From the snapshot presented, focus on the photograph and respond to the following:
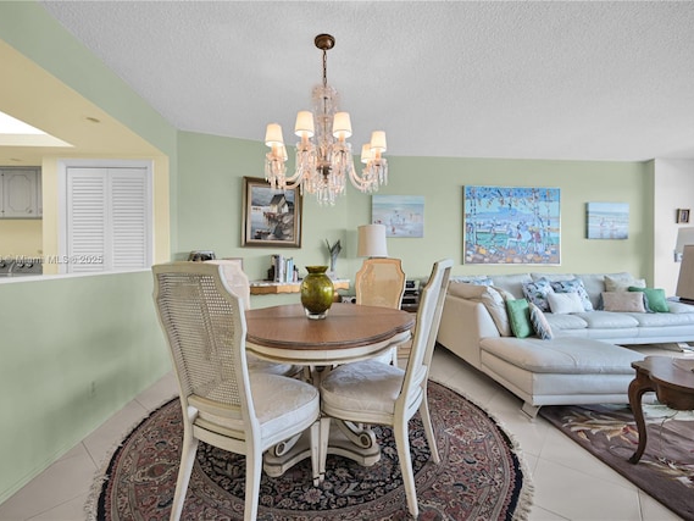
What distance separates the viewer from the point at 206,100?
2.84 m

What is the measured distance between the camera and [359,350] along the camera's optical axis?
1.40m

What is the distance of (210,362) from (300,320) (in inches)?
27.5

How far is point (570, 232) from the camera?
472 cm

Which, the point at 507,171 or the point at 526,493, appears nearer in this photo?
the point at 526,493

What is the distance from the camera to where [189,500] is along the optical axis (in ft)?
4.66

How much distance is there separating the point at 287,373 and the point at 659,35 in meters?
3.18

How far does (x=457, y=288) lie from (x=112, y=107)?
11.2 ft

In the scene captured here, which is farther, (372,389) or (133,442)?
(133,442)

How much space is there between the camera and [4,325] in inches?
56.3

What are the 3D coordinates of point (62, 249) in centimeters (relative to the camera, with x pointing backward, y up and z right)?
(-317, 11, -289)

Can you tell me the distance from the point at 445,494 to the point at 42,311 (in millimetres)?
2221

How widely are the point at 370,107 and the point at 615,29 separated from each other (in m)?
1.74

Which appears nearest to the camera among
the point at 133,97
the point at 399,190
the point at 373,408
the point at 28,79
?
the point at 373,408

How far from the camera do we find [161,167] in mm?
3272

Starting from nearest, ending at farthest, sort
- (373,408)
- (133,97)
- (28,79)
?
(373,408)
(28,79)
(133,97)

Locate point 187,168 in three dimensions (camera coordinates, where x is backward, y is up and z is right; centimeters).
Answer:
(-352, 102, -178)

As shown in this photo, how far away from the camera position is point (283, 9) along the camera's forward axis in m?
1.79

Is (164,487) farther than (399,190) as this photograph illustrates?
No

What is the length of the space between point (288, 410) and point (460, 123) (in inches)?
130

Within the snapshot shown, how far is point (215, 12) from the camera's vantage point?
1.81 meters

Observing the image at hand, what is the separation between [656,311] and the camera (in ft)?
12.7

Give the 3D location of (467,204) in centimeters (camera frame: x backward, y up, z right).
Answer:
(-455, 78, 168)
